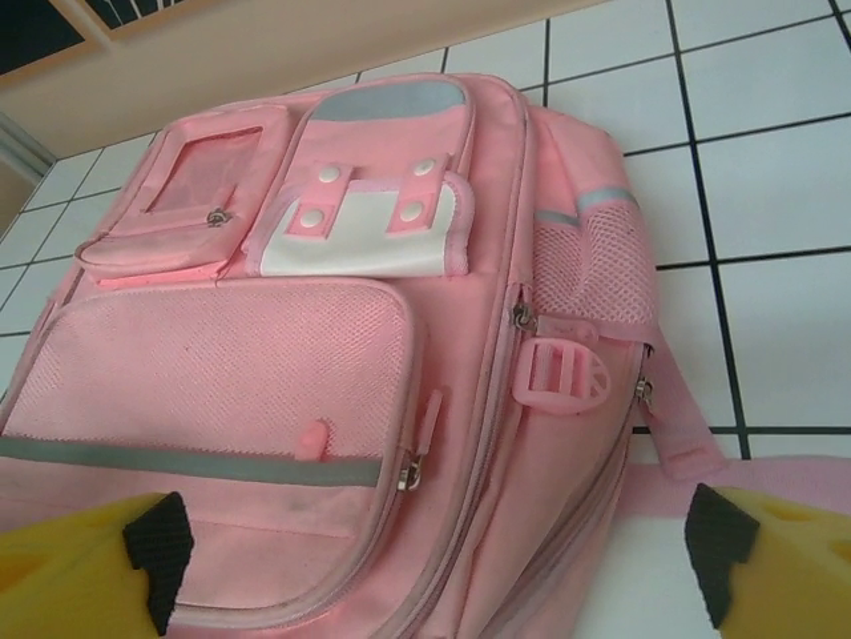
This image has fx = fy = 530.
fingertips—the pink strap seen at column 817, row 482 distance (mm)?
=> The gap is 218 mm.
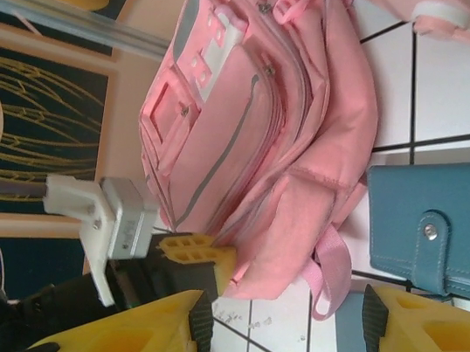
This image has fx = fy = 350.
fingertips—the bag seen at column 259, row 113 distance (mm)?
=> The gap is 234 mm.
